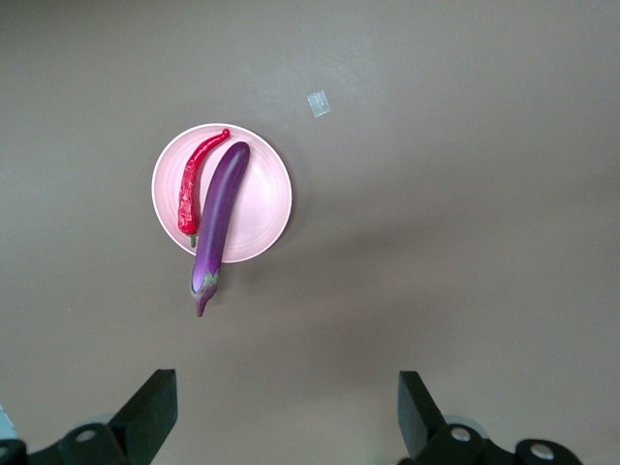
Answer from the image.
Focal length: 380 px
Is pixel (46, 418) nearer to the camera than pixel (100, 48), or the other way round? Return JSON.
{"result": "pixel (100, 48)"}

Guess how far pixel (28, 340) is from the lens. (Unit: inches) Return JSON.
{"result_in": 25.0}

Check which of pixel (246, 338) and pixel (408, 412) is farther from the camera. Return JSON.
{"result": "pixel (246, 338)"}

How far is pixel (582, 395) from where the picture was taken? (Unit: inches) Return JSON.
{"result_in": 25.1}

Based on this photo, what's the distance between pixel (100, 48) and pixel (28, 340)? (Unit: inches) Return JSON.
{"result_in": 19.4}

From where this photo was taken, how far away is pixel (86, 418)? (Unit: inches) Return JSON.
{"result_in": 26.8}

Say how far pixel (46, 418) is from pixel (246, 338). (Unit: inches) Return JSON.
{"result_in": 16.4}

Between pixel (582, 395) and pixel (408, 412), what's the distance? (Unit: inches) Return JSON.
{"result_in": 27.4}

